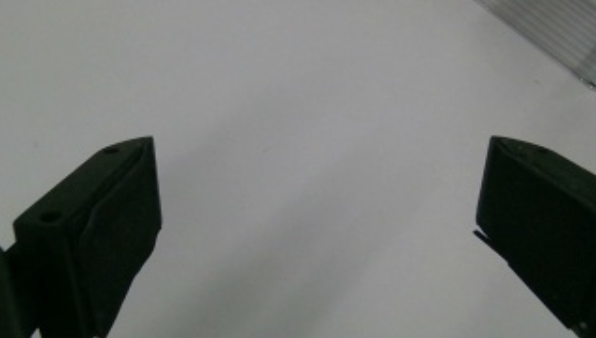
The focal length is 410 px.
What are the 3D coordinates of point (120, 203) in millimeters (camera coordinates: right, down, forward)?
(-35, 7, 79)

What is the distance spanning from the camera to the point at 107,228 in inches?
2.95

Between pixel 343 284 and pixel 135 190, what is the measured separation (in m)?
0.131

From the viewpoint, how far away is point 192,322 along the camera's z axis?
0.565 feet

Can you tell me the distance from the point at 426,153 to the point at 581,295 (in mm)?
168

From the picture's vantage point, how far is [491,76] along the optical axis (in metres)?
0.278

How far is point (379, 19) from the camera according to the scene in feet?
0.921

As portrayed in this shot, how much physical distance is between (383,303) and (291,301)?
0.044m

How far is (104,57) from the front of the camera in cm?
22.2

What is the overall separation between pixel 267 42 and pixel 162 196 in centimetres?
11.7

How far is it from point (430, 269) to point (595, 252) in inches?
5.53

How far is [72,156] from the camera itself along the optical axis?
19.3 centimetres

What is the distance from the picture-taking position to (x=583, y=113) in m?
0.280

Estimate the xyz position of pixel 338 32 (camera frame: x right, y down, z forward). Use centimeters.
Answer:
(2.7, -9.0, 26.7)

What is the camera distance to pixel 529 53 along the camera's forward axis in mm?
297

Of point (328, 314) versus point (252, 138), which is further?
point (252, 138)

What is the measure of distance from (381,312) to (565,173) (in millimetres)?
129

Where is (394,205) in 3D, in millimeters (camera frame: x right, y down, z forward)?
(51, 19, 218)

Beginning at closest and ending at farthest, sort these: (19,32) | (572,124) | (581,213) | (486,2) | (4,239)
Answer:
1. (581,213)
2. (4,239)
3. (19,32)
4. (572,124)
5. (486,2)

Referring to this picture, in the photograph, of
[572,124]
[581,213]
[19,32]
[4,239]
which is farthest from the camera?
[572,124]

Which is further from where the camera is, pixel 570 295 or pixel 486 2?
pixel 486 2

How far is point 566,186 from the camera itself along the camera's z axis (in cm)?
7.6

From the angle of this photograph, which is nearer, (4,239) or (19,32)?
(4,239)
